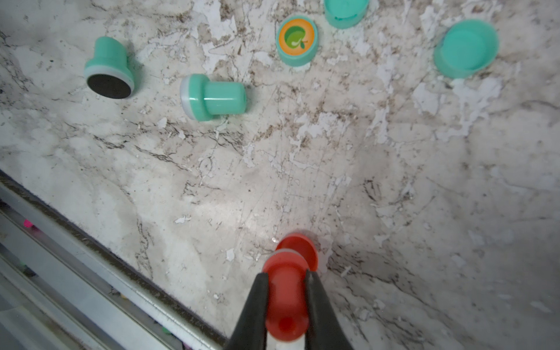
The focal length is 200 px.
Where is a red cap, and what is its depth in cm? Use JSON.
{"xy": [283, 321], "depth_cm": 7.3}
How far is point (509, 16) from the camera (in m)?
0.106
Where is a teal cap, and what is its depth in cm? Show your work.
Pixel: (465, 51)
Endpoints: (453, 25), (477, 70)
Span in pixels = sqrt((477 - 453)^2 + (70 - 25)^2) = 51 px
Actual span: about 2.6 cm
Distance = focal length * actual span / span in pixels = 200 * 2.6 / 51 = 10.2 cm
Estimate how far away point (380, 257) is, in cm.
11.3
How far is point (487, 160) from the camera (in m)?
0.105
